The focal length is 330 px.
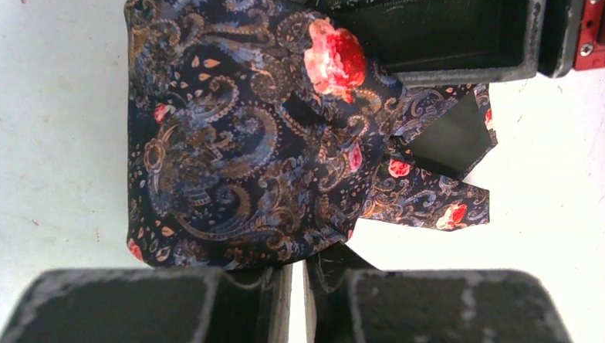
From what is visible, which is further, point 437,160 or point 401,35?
point 437,160

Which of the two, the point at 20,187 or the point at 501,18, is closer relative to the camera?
the point at 501,18

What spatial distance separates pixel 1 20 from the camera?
98mm

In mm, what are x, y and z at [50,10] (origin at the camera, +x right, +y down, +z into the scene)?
(-79, -50, 102)

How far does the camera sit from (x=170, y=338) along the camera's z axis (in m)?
0.031

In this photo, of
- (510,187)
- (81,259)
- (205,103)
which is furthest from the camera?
(510,187)

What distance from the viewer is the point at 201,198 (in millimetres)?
77

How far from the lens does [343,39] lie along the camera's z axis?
0.272 ft

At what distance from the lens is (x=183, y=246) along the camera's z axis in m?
0.078

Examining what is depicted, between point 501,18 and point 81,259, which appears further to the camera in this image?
point 81,259

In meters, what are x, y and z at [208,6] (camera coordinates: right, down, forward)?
(-0.022, -0.038, 0.076)

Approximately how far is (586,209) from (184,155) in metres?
0.318

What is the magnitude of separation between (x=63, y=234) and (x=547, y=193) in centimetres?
28.7

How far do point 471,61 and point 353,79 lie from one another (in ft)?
0.104

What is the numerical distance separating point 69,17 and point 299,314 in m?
0.159

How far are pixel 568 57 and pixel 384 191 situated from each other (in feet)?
0.298

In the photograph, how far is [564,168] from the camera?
0.774 ft

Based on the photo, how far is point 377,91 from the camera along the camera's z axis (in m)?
0.093

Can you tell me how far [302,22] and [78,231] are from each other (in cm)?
11.0

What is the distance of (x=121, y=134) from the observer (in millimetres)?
118

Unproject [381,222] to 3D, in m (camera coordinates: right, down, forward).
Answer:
(0.043, 0.027, 0.180)

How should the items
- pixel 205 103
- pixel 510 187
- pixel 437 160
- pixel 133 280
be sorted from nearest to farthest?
pixel 133 280, pixel 205 103, pixel 437 160, pixel 510 187

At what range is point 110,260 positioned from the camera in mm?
128
